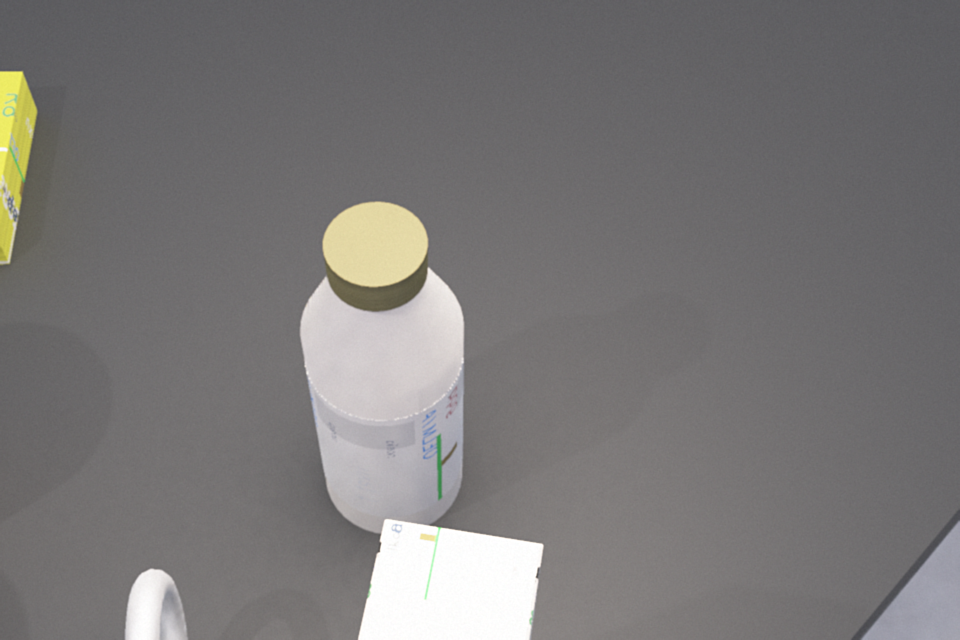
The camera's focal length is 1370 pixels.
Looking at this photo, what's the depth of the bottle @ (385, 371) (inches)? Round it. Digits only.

16

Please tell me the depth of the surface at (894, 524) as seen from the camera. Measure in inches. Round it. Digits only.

20

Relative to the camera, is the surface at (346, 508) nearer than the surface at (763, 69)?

Yes.

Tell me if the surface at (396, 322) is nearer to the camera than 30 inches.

Yes.

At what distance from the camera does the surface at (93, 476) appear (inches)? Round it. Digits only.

20

